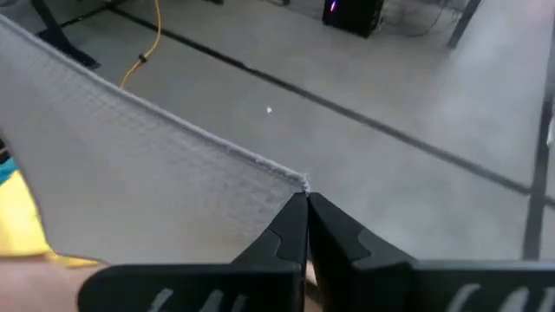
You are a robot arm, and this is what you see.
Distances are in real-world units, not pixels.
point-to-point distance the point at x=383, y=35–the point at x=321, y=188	184 cm.
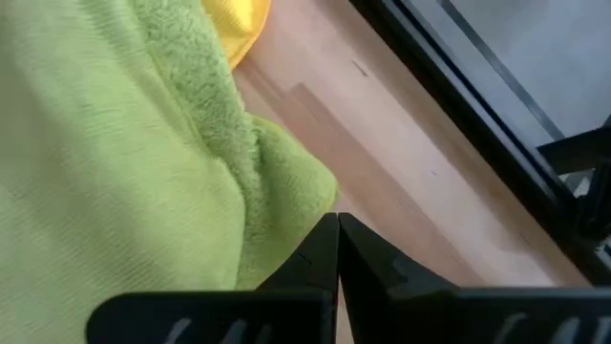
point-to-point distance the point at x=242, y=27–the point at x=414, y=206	15 cm.
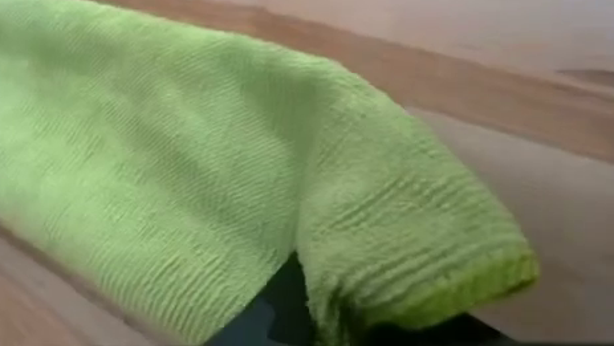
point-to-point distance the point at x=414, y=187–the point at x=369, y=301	3 cm.
